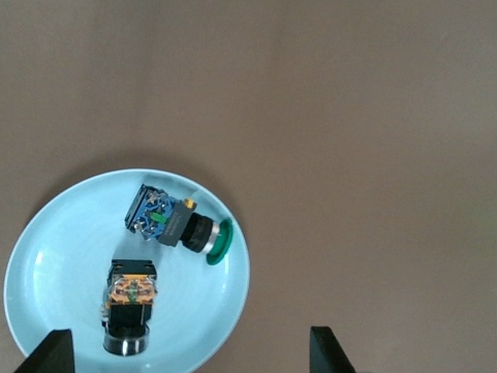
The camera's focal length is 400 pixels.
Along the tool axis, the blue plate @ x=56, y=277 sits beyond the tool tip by 13.9 centimeters.
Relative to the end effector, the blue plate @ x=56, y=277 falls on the left.
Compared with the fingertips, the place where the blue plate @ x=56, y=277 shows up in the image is higher.
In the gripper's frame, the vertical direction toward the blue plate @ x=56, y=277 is down.
